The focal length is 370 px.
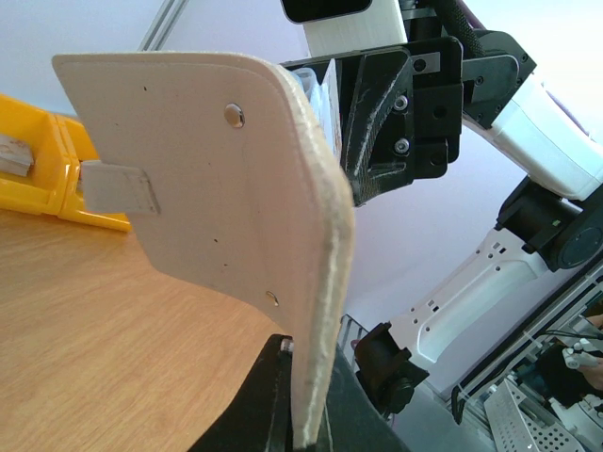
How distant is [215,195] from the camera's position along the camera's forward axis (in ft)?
0.380

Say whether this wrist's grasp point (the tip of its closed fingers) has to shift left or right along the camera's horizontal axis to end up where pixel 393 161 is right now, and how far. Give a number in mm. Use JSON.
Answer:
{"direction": "right", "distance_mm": 47}

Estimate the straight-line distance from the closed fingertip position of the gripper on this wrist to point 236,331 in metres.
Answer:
0.469

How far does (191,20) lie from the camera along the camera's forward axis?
31.94 inches

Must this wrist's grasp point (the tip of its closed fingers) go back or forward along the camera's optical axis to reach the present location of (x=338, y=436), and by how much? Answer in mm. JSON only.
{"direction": "back", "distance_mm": 42}

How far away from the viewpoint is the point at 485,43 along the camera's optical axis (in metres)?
0.255

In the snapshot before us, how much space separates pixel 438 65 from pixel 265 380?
0.173 m

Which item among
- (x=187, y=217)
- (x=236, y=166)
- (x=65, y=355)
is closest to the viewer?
(x=236, y=166)

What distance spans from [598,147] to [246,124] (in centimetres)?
40.6

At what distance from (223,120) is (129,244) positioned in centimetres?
50.3

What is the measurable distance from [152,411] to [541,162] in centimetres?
44.6

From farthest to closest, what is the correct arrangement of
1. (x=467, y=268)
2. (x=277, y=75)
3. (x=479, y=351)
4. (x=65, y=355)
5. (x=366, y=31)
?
(x=479, y=351) > (x=467, y=268) > (x=65, y=355) > (x=366, y=31) > (x=277, y=75)

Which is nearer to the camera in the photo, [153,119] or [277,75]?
[277,75]

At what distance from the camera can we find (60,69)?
11.5cm

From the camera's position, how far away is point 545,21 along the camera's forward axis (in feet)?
2.130

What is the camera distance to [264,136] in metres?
0.087

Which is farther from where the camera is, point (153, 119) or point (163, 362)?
point (163, 362)

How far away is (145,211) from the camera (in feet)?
0.451

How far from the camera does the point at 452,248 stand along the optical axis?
29.59 inches

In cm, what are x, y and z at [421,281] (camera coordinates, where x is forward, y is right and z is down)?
(78.0, 26.1, 12.2)

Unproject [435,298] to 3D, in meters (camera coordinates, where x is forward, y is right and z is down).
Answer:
(0.466, 0.174, 0.096)

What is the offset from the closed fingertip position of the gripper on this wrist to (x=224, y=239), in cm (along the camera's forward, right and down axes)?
(3.1, -2.6, -2.8)

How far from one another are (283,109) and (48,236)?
482 mm

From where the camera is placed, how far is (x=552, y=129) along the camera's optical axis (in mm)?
325

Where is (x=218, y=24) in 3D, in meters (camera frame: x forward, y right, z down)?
(0.798, -0.175, -0.435)

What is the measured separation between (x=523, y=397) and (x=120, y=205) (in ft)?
3.531
